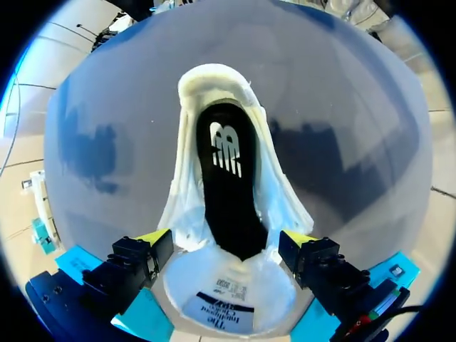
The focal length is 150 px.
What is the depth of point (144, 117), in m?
0.203
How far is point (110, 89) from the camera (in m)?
0.202
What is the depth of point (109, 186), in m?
0.229
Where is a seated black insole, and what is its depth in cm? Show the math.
Location: (225, 131)
Edge pixels: (204, 185), (253, 179)
Span in the image = √((253 − 204)² + (185 − 179)²) = 49 px
Actual span ≈ 5.2 cm
Depth = focal length × actual span ÷ span in the image = 150 × 5.2 ÷ 49 = 15.9 cm
